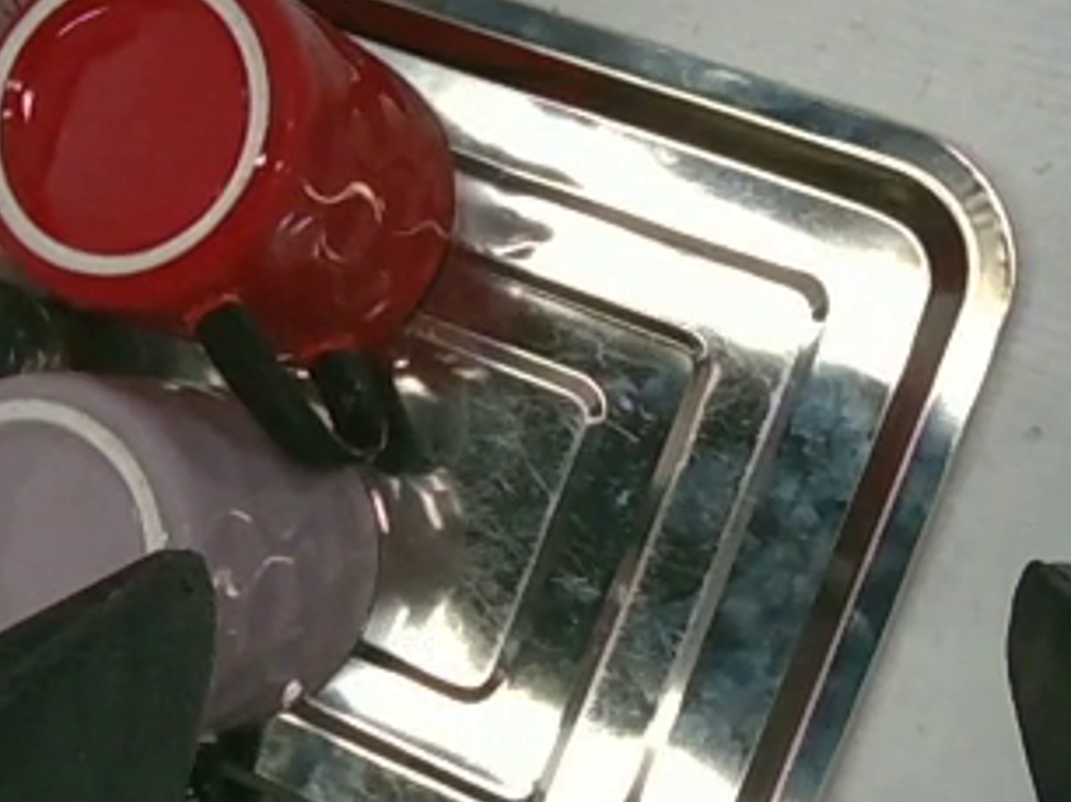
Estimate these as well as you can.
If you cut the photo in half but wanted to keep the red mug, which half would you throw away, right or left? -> right
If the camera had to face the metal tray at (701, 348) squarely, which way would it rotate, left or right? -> right
